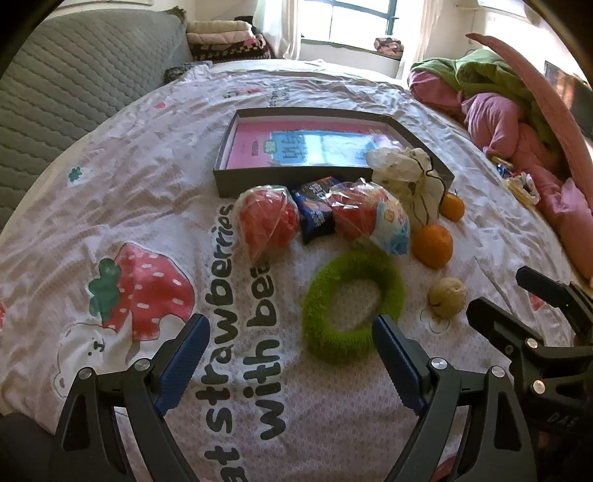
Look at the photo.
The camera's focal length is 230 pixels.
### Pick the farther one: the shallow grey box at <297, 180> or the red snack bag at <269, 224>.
shallow grey box

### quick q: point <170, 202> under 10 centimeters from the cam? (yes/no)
no

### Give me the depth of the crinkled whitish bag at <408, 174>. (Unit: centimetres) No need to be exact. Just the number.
18

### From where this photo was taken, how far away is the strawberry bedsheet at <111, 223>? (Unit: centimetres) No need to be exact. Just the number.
21

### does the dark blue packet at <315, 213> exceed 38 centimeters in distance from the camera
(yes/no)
no

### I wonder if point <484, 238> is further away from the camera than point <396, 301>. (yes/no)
yes

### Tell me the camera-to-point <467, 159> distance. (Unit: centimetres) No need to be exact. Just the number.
38

